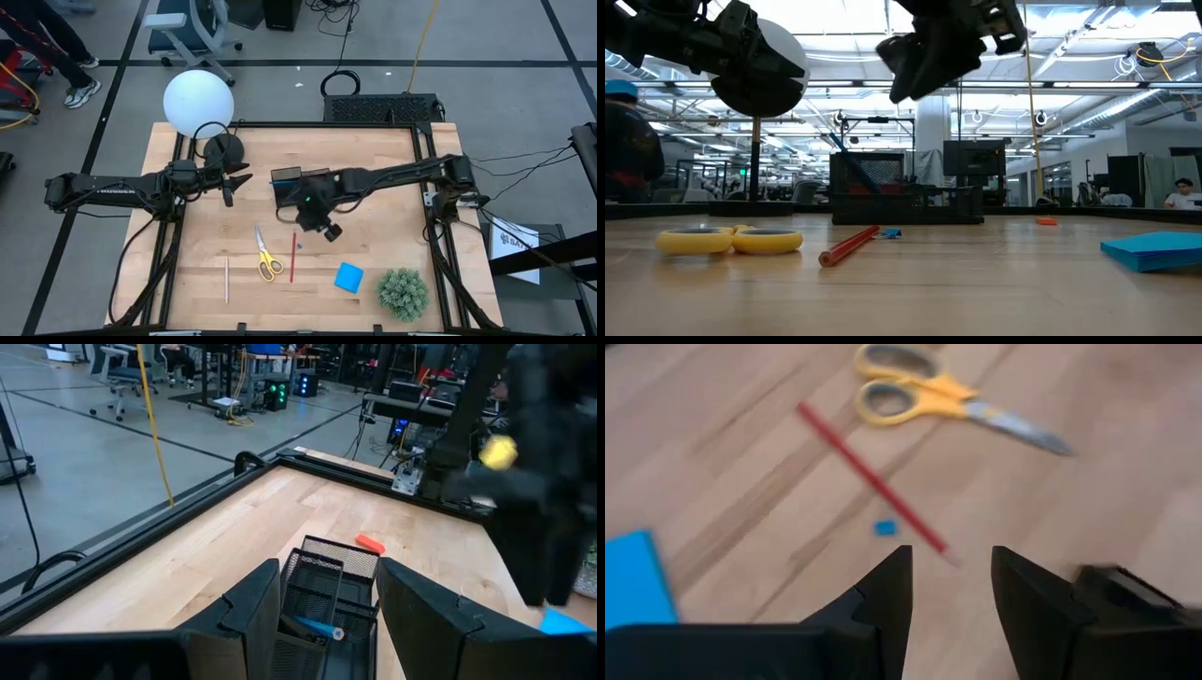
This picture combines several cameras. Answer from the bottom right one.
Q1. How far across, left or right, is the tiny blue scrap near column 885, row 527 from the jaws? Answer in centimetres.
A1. left 3.6 centimetres

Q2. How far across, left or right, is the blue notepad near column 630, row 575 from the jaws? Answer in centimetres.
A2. left 19.7 centimetres

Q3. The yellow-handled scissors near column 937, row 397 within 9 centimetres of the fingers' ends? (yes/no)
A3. no

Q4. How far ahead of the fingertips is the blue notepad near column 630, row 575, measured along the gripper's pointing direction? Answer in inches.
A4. about 3.1 inches

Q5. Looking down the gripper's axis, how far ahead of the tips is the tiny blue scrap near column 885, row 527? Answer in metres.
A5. about 0.118 metres

